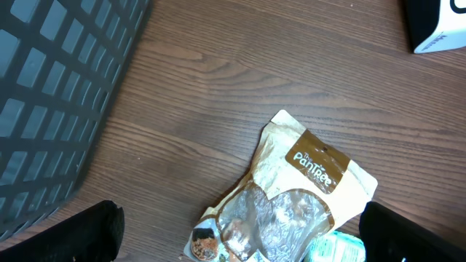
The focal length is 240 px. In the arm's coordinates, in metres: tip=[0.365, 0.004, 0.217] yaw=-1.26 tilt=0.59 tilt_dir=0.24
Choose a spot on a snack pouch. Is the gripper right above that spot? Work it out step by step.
Snack pouch: at (304, 189)
Going straight down, the gripper lands at: (224, 178)
Gap right in the picture ~ 0.096 m
Gap up in the picture ~ -0.010 m
Picture right, in the arm's axes = (cos(yaw), sin(yaw)) = (cos(-1.26), sin(-1.26)) = (0.306, -0.952)
Picture up, in the arm's axes = (-sin(yaw), cos(yaw)) = (0.952, 0.306)
Move = gap right * picture right + gap up * picture up = 0.096 * (0.306, -0.952) + (-0.010) * (0.952, 0.306) = (0.020, -0.094) m
Target = tip + move = (0.365, 0.004) + (0.020, -0.094) = (0.385, -0.090) m
Distance to move = sqrt(0.020**2 + (-0.094)**2) = 0.096 m
Lined up (within 0.02 m)? 0.096 >= 0.02, so no
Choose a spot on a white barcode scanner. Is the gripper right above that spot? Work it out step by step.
White barcode scanner: at (435, 15)
Going straight down, the gripper lands at: (224, 178)
Gap right in the picture ~ 0.263 m
Gap up in the picture ~ 0.207 m
Picture right, in the arm's axes = (cos(yaw), sin(yaw)) = (cos(-1.26), sin(-1.26)) = (0.306, -0.952)
Picture up, in the arm's axes = (-sin(yaw), cos(yaw)) = (0.952, 0.306)
Move = gap right * picture right + gap up * picture up = 0.263 * (0.306, -0.952) + 0.207 * (0.952, 0.306) = (0.278, -0.187) m
Target = tip + move = (0.365, 0.004) + (0.278, -0.187) = (0.643, -0.183) m
Distance to move = sqrt(0.278**2 + (-0.187)**2) = 0.335 m
Lined up (within 0.02 m)? 0.335 >= 0.02, so no
